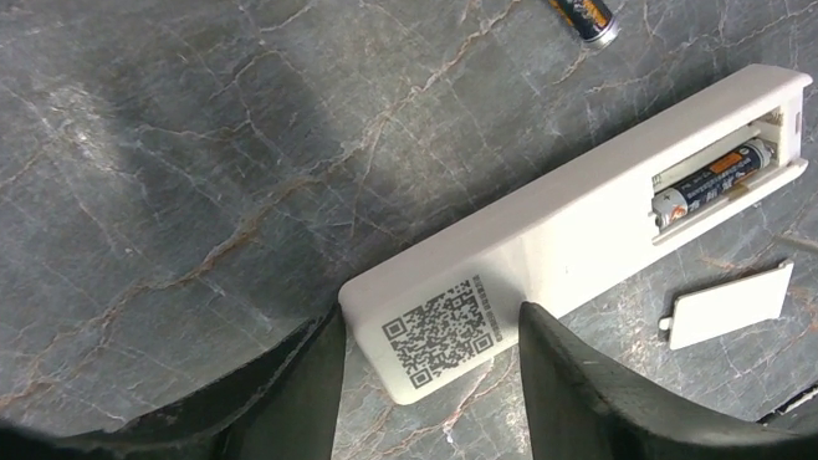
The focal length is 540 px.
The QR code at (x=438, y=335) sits 0.8 centimetres from the gripper's fingertips.
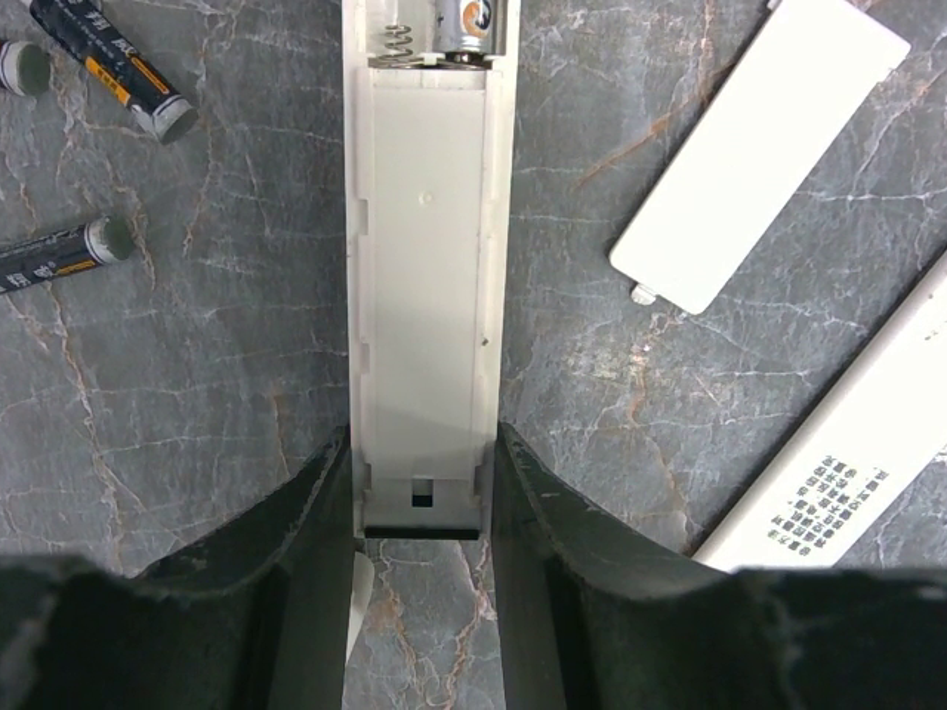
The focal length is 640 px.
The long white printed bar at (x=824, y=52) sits 11.0 centimetres from the gripper's fingertips.
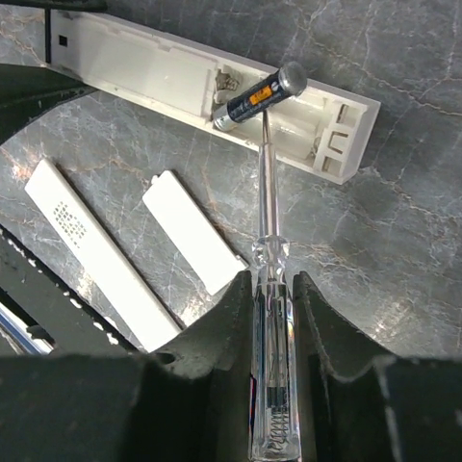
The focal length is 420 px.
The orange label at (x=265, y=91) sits 6.5 centimetres from the gripper's fingertips.
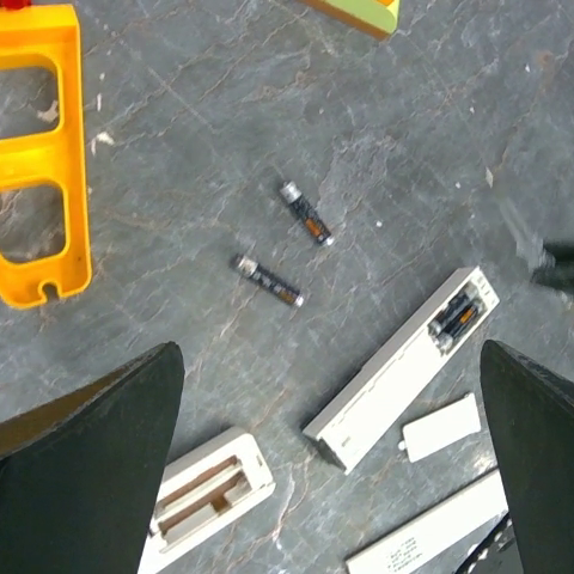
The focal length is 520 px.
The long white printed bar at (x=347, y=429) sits 14.1 centimetres from the gripper's fingertips.
